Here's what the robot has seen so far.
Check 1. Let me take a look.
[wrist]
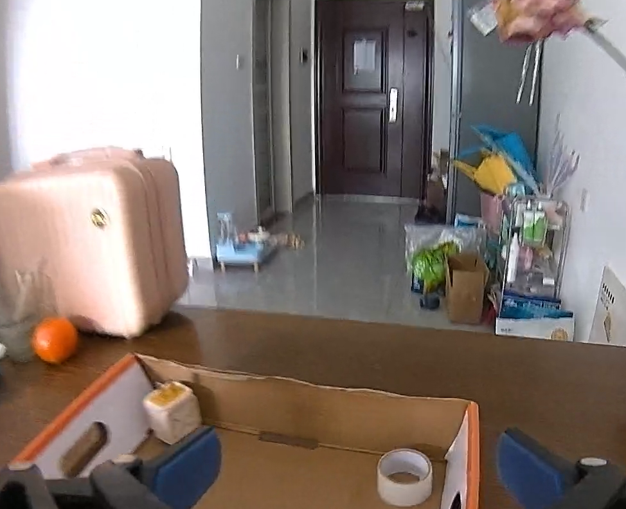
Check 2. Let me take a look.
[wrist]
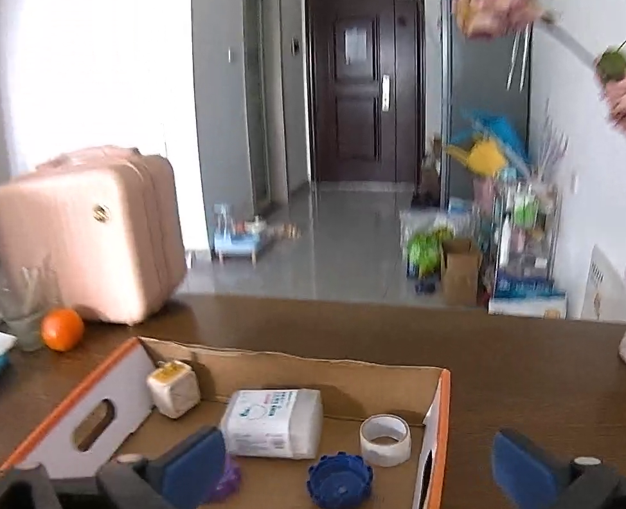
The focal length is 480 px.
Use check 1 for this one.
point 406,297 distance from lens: 101.9in
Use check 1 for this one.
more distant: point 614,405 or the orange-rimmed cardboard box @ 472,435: Point 614,405
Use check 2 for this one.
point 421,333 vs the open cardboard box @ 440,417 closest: The open cardboard box @ 440,417
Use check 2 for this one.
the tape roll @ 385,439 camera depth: 15.8in
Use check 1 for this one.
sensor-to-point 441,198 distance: 159.2in
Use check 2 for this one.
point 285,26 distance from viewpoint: 161.2in
